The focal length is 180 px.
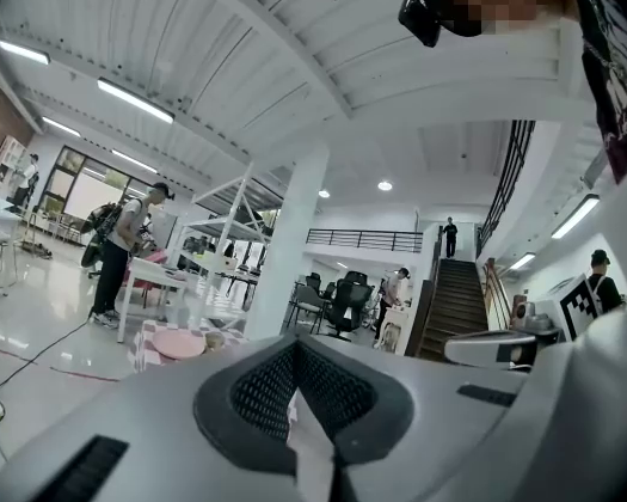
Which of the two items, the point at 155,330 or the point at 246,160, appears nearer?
the point at 155,330

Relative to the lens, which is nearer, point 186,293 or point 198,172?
point 186,293

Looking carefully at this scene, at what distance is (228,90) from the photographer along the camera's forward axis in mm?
1516

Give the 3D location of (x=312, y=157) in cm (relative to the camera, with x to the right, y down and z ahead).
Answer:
(0.2, -97.4, 174.3)

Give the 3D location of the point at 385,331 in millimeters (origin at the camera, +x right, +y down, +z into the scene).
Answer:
(1312, 1450, 3036)

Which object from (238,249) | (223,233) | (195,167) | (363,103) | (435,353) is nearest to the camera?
(223,233)

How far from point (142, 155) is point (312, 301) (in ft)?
16.43

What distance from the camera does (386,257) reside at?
21.583 feet

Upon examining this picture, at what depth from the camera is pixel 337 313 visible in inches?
96.73

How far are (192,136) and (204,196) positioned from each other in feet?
4.68

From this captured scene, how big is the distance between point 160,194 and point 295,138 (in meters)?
1.76

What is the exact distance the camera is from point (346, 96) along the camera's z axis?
1.46 m

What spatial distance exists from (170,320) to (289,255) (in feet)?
5.51

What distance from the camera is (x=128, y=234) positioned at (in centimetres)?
123.2

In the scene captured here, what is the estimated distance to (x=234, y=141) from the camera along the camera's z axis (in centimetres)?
245.7

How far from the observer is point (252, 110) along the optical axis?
71.73 inches

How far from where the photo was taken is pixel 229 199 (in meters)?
2.13

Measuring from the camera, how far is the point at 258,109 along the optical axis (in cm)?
179.6

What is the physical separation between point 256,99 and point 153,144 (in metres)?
2.94

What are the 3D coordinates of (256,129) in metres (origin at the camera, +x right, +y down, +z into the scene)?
(-0.771, -1.712, 2.152)

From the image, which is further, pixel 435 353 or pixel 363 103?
pixel 435 353

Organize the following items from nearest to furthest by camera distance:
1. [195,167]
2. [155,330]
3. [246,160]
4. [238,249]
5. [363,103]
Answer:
[155,330], [363,103], [246,160], [195,167], [238,249]

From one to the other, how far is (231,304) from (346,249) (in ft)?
19.86
